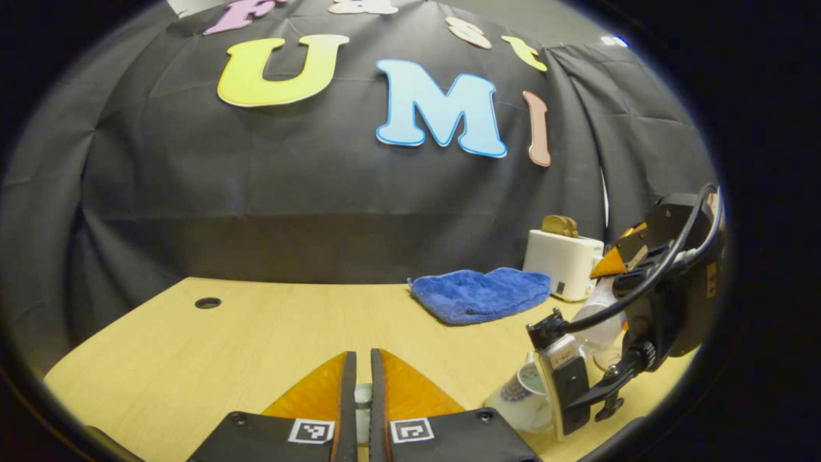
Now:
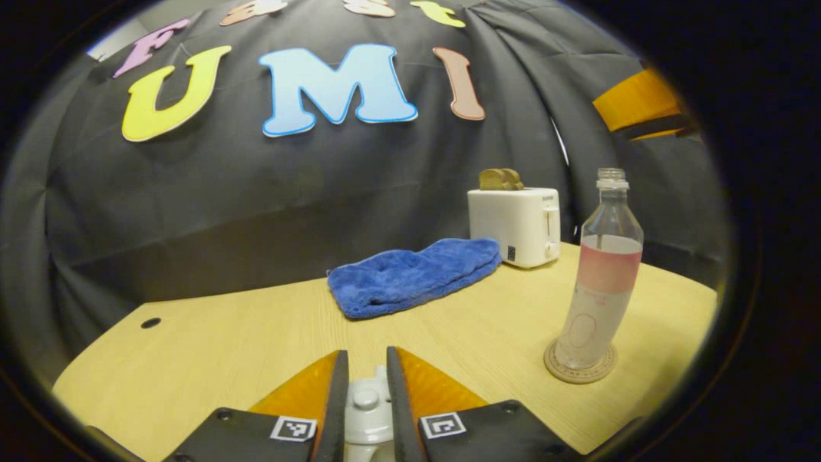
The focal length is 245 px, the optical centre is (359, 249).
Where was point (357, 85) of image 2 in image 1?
[463, 114]
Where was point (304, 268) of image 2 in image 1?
[380, 272]
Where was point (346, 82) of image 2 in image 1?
[453, 108]
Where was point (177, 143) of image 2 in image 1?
[279, 119]
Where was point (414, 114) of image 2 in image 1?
[504, 153]
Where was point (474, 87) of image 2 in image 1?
[547, 133]
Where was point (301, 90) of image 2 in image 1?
[414, 105]
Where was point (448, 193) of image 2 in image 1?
[511, 228]
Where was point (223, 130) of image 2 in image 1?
[333, 120]
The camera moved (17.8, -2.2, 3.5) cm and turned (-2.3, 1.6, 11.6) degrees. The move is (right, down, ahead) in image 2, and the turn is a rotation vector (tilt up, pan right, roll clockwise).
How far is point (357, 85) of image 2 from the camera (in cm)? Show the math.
In image 1: (463, 114)
Lens distortion: too large to triangulate
Depth by eye ≈ 48.2 cm
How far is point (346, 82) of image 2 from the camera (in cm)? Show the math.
In image 1: (453, 108)
Lens distortion: too large to triangulate
Depth by eye ≈ 47.6 cm
